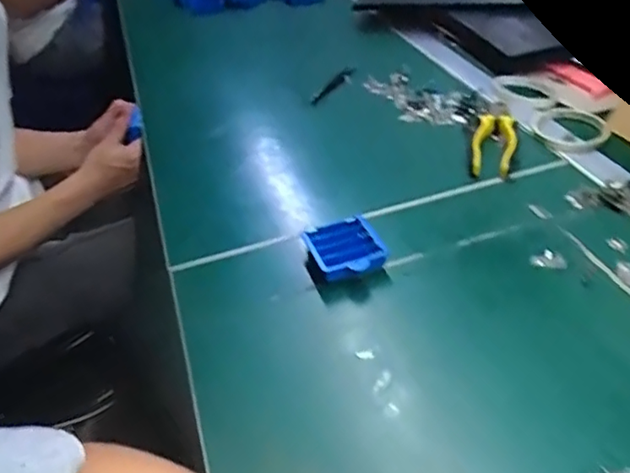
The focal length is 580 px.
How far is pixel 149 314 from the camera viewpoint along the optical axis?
922mm

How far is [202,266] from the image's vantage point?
0.573m

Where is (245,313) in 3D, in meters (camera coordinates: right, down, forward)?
(-0.063, 0.070, 0.528)

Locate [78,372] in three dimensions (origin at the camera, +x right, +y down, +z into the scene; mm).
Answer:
(-368, 213, 912)

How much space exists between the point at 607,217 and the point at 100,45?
4.731 feet

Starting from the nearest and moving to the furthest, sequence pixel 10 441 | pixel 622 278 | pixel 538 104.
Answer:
pixel 10 441, pixel 622 278, pixel 538 104

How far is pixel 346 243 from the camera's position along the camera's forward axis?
0.550 m

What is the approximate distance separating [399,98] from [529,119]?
0.174m

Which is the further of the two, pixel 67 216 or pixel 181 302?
pixel 67 216

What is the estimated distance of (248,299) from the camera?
0.533 meters

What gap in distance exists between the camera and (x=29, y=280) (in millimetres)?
785

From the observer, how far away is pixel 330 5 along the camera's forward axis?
1.017 meters

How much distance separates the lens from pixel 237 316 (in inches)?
20.80

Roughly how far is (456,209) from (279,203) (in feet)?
0.703

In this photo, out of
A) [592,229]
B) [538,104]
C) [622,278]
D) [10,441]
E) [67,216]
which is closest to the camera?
[10,441]

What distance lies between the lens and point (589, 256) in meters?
0.529

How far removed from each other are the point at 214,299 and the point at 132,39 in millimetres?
661

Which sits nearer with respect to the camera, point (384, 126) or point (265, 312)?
point (265, 312)

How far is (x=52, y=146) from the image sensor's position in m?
0.903

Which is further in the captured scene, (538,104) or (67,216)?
(67,216)

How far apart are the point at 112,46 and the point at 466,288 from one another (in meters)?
1.421

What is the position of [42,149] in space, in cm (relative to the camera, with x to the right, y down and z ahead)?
(-41.8, -13.3, 89.7)

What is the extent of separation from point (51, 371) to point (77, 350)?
47 millimetres
